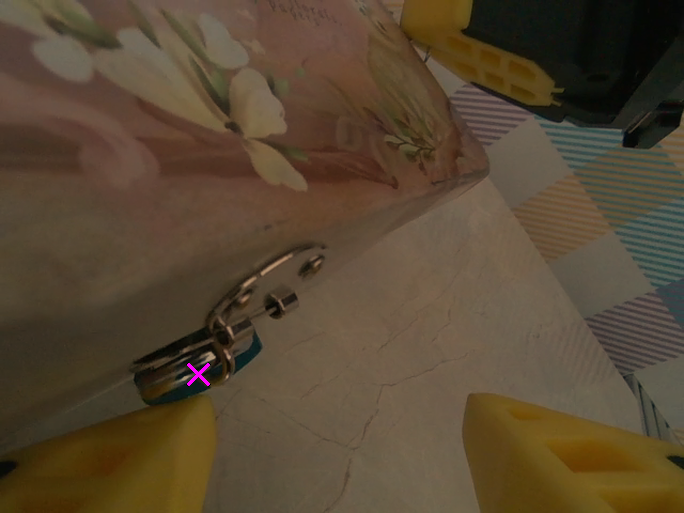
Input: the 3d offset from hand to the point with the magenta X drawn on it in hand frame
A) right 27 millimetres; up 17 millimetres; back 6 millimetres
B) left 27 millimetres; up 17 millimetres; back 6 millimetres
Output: B
